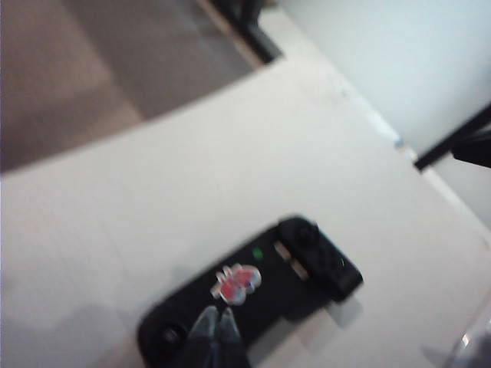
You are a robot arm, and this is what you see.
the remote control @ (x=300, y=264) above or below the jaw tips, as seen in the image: above
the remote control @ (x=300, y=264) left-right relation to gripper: right
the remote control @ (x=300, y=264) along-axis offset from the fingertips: 219 mm
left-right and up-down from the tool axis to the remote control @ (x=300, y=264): right: 58 mm, down: 174 mm
